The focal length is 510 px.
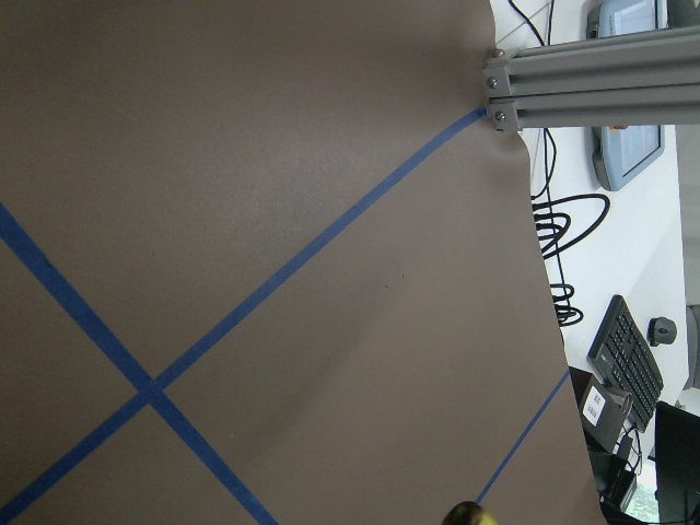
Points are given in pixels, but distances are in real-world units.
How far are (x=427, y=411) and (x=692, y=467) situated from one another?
66.4 cm

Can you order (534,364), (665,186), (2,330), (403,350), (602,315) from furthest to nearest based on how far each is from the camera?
(665,186)
(602,315)
(534,364)
(403,350)
(2,330)

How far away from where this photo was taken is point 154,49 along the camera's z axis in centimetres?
27.3

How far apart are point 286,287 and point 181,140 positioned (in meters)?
0.121

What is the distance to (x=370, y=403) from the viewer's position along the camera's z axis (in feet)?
1.430

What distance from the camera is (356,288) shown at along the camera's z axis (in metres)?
0.401

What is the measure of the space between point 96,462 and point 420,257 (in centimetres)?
28.5

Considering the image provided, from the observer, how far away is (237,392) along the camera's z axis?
1.134 ft

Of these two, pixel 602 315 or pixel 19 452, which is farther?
pixel 602 315

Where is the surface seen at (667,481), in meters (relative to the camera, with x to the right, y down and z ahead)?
(0.579, 0.396, 0.920)

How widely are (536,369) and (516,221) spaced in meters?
0.200

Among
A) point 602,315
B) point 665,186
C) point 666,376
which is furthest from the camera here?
point 666,376

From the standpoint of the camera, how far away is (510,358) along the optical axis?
0.576 meters

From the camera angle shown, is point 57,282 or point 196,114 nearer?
point 57,282

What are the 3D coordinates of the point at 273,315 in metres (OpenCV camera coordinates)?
(-0.053, 0.035, 0.354)

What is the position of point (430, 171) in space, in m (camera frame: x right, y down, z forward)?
(0.069, -0.080, 0.435)

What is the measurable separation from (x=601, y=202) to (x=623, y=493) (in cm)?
67.6

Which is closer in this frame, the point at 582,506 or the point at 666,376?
the point at 582,506

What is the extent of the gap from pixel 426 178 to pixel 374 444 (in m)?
0.237

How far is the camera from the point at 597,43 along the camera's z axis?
0.385 m

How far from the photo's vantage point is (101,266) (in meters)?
0.274

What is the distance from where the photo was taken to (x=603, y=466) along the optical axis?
1033 millimetres

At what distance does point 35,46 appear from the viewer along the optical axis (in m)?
0.238
